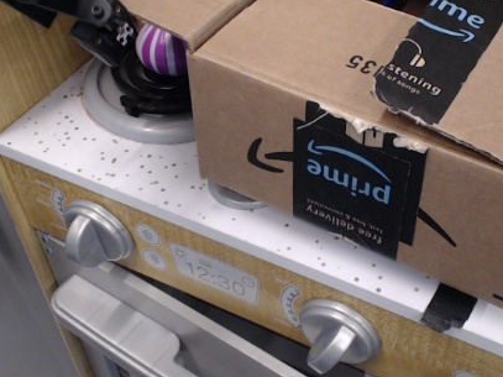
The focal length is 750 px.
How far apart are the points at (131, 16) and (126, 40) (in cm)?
2.0
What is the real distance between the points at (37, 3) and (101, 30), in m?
0.03
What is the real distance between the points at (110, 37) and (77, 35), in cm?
1.7
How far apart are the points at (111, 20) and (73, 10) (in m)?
0.02
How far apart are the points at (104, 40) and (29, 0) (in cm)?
4.0
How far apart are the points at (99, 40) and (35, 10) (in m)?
0.07
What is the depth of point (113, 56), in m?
0.41
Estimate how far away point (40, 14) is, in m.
0.44
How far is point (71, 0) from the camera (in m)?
0.38
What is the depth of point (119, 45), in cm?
42.6
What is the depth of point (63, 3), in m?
0.38
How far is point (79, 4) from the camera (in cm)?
37.4
